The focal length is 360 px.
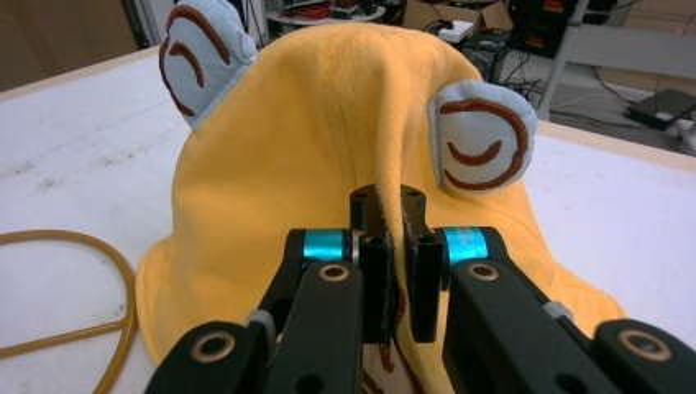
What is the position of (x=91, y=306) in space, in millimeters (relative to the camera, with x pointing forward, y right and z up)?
(180, -130, -56)

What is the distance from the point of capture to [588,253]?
0.208 meters

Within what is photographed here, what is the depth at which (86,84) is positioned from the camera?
0.393 metres

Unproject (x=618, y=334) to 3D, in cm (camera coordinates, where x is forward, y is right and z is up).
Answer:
(5.1, 3.9, -2.0)

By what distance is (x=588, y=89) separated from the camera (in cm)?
211.5

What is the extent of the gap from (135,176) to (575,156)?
1.125 feet

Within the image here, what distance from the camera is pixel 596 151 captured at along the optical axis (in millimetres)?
294

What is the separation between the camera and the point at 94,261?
20.1 centimetres

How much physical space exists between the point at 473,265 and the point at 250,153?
0.337 ft

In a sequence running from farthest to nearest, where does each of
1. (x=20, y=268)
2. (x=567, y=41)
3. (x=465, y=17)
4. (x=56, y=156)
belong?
1. (x=465, y=17)
2. (x=567, y=41)
3. (x=56, y=156)
4. (x=20, y=268)

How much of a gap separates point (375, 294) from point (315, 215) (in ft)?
0.226

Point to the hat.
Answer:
[329,123]

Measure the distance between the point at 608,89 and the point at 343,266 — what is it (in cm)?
265.1

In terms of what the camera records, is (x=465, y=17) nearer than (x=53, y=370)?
No

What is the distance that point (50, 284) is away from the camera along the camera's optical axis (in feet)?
0.620

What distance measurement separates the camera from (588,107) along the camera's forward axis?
1.929 m

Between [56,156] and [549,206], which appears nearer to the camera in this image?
[549,206]

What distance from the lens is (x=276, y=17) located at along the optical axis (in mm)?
2730
